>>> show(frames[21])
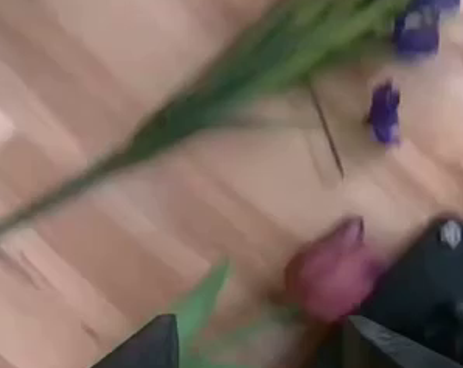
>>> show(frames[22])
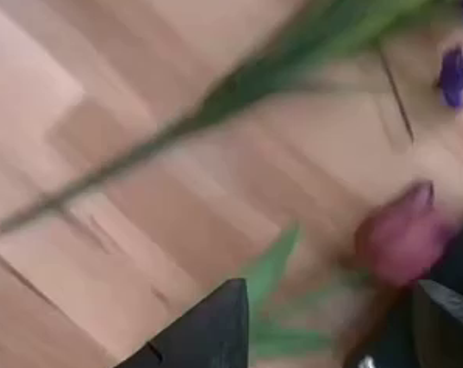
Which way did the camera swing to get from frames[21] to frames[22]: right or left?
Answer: Left.
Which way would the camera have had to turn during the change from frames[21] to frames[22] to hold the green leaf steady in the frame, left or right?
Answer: Right.
